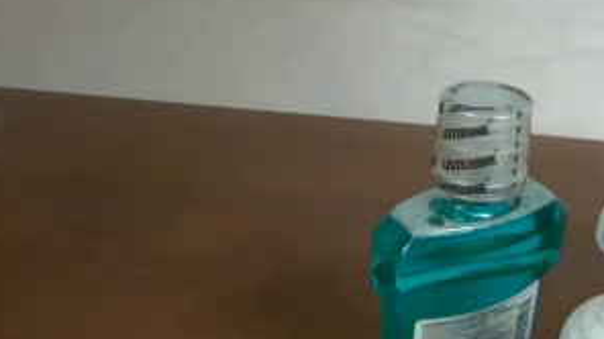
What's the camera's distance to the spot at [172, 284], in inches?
Roughly 16.6 inches.
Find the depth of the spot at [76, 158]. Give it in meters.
The spot at [76, 158] sits about 0.592 meters away.
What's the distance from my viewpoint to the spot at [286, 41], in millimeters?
I'd estimate 636 millimeters.
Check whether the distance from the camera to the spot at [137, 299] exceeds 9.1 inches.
yep
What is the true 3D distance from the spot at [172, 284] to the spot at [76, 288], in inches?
Looks like 2.3 inches.
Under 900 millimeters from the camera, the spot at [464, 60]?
yep
